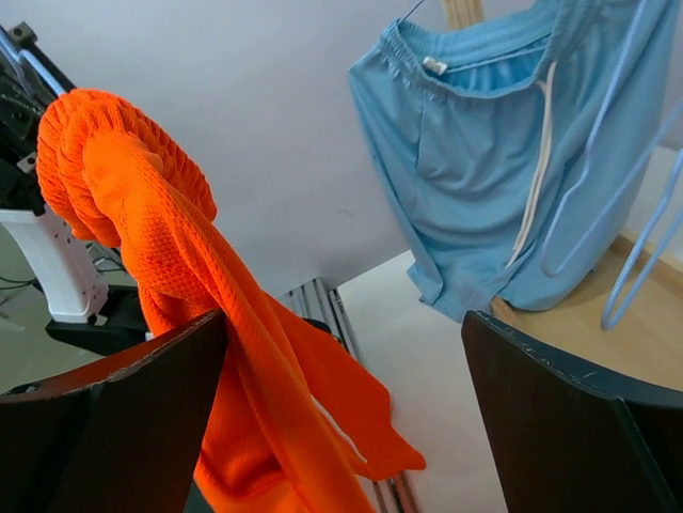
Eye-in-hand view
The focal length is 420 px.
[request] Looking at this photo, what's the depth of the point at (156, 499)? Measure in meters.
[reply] approx. 0.078 m
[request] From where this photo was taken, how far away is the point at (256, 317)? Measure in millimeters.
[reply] approx. 124 mm
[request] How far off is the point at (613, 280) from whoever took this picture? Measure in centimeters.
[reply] approx. 61.7 cm
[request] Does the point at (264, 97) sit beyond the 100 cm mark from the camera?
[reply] no
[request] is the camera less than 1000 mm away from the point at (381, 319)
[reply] yes
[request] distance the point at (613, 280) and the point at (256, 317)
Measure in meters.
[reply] approx. 0.650 m
